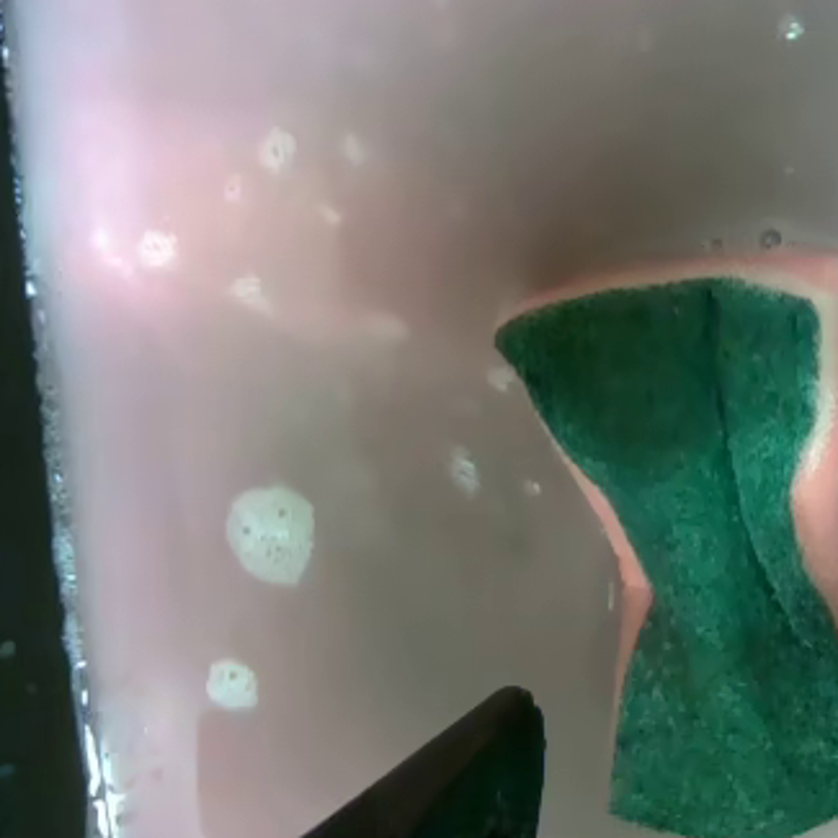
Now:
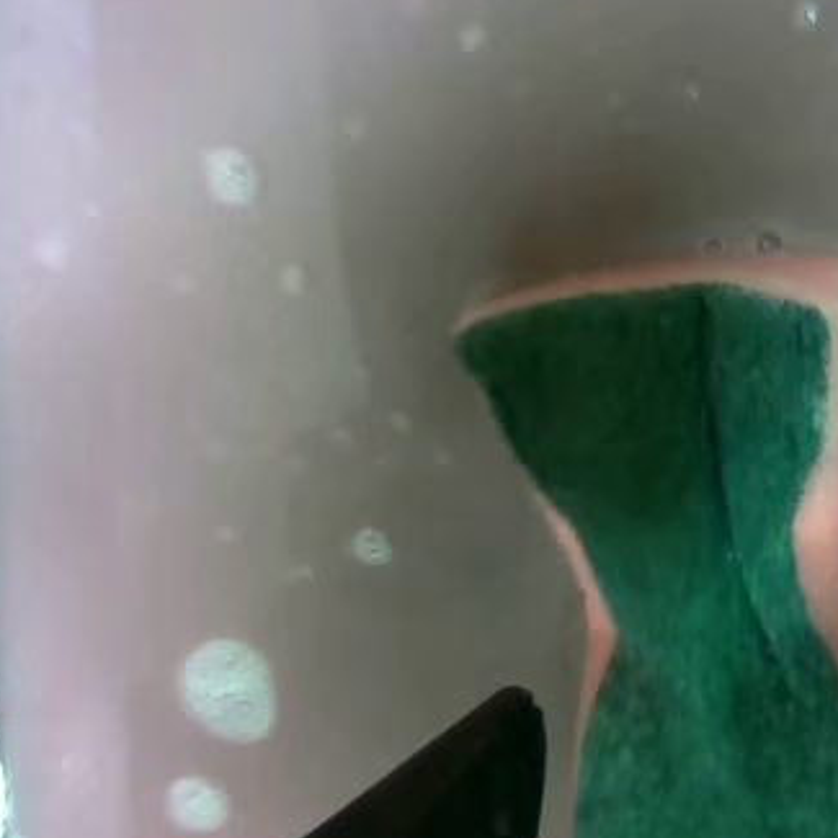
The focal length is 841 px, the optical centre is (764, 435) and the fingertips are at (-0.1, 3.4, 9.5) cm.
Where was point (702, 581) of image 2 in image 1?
[716, 538]
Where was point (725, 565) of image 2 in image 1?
[735, 524]
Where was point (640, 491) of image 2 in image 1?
[660, 460]
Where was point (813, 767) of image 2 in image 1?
[816, 700]
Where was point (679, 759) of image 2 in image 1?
[701, 694]
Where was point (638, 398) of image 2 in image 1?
[656, 379]
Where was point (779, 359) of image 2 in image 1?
[777, 344]
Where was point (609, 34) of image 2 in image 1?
[616, 47]
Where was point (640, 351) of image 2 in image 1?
[657, 339]
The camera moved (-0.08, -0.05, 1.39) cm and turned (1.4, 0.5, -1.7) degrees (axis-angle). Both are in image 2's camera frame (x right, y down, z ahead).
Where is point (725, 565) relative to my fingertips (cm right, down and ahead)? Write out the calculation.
Same point in image 1: (735, 524)
Lens distortion: small
With the camera's turn undone = (735, 524) rotated by (-1.4, -0.5, 1.7) degrees = (725, 544)
Disparity in y = 544 - 565 = -21 px
Pixels from centre = 544 - 435 = 109 px
Depth = (focal length · move down - pixels from centre · move ahead) / disparity = (841 · (-0.05) - 109 · 1.39) / (-21) = (-42.05 - 151.51) / (-21) = -193.56 / (-21) = 9.2 cm
Right of the camera = (x - centre x) · depth / focal length = (725 - 764) · 9.2 / 841 = -0.4 cm
Down from the camera = (y - centre y) · depth / focal length = (565 - 435) · 9.2 / 841 = 1.4 cm
From the fingertips = (right, down, depth) - fingertips = (-0.4, 1.4, 9.2) - (-0.1, 3.4, 9.5) = (-0.3, -2.0, -0.3) cm
Between the fingers? no
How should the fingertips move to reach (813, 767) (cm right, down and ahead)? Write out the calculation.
Same point in image 1: (816, 700)
Lens distortion: small
With the camera's turn undone = (816, 700) rotated by (-1.4, -0.5, 1.7) degrees = (801, 724)
Disparity in y = 724 - 767 = -43 px
Pixels from centre = 724 - 435 = 289 px
Depth = (focal length · move down - pixels from centre · move ahead) / disparity = (841 · (-0.05) - 289 · 1.39) / (-43) = (-42.05 - 401.71) / (-43) = -443.76 / (-43) = 10.3 cm
Right of the camera = (x - centre x) · depth / focal length = (813 - 764) · 10.3 / 841 = 0.6 cm
Down from the camera = (y - centre y) · depth / focal length = (767 - 435) · 10.3 / 841 = 4.1 cm
From the fingertips = (right, down, depth) - fingertips = (0.6, 4.1, 10.3) - (-0.1, 3.4, 9.5) = (0.7, 0.7, 0.8) cm
Between the fingers? yes
